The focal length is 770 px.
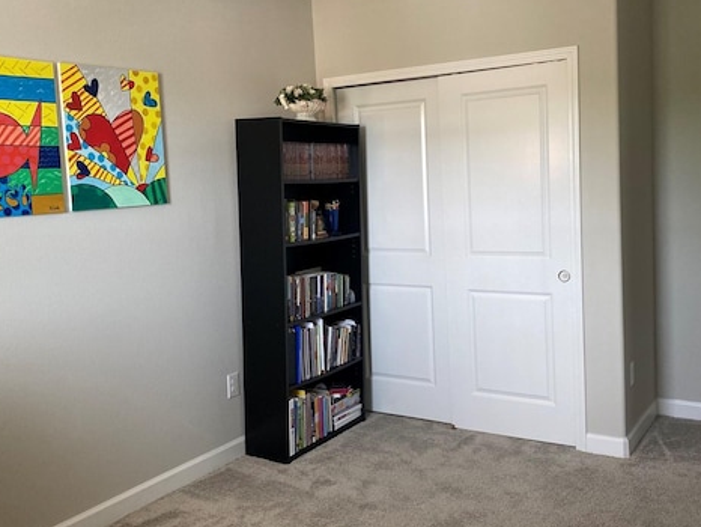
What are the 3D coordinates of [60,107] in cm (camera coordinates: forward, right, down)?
(311, -115, -62)

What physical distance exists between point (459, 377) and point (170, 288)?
166 cm

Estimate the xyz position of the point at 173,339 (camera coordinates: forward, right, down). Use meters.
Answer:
(3.67, -0.83, 0.36)

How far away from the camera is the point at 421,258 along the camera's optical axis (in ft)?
14.3

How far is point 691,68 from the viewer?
160 inches

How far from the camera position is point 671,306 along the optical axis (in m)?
4.28

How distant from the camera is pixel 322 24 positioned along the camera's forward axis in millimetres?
4495

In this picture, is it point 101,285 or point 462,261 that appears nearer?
point 101,285

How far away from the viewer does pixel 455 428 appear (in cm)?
429

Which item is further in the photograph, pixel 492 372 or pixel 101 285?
pixel 492 372

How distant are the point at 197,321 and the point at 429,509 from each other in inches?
55.6

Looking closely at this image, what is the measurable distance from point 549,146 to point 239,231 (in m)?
1.63

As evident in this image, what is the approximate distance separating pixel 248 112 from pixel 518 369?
1.96m

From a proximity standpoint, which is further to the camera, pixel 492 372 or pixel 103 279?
pixel 492 372

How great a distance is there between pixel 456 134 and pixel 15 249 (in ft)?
7.37

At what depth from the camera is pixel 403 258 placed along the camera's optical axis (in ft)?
14.6

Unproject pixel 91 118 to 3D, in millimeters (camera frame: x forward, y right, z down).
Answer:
(3221, -1066, -598)

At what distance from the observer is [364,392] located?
183 inches

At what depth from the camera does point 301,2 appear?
14.5 feet

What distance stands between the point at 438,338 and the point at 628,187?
1.33m

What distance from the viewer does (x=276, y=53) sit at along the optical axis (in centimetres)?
423
